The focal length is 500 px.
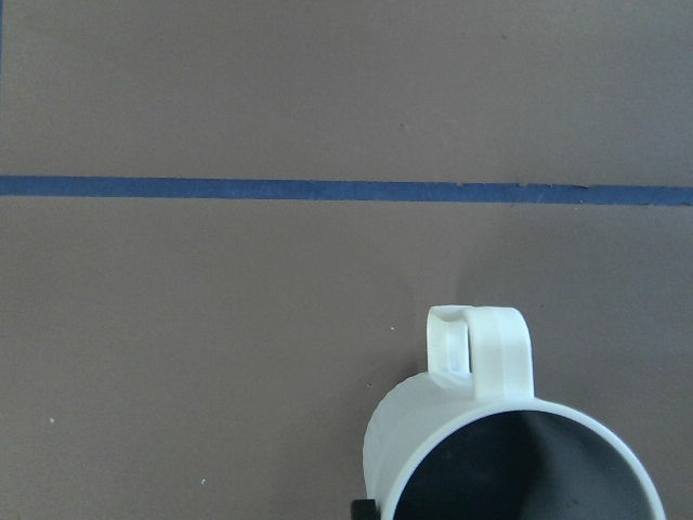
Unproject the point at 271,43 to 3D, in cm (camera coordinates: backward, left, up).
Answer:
(-25.6, 3.9, 11.1)

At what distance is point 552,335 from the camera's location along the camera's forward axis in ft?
0.842

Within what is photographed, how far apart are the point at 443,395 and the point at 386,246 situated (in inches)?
3.42

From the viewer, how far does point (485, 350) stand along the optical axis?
18.1 centimetres

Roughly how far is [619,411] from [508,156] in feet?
0.466

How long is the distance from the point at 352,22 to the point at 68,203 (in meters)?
0.169

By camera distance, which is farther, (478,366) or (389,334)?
(389,334)

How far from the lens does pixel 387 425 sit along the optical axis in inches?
8.38

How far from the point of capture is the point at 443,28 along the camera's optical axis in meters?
0.260

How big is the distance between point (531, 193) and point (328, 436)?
0.525 feet

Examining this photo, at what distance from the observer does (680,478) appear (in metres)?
0.256

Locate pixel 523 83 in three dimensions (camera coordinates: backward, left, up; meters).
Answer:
(-0.261, -0.091, 0.093)

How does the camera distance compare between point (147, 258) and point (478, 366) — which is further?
point (147, 258)

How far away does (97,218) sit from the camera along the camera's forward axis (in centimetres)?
24.9

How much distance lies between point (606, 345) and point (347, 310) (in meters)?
0.134

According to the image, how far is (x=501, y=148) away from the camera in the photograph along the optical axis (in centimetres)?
25.9

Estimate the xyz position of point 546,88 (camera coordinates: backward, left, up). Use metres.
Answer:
(-0.261, -0.103, 0.091)

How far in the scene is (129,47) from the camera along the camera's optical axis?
253 mm

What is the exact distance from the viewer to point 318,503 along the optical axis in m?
0.248

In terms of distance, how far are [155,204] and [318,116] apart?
93 mm

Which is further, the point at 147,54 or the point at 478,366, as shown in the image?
the point at 147,54
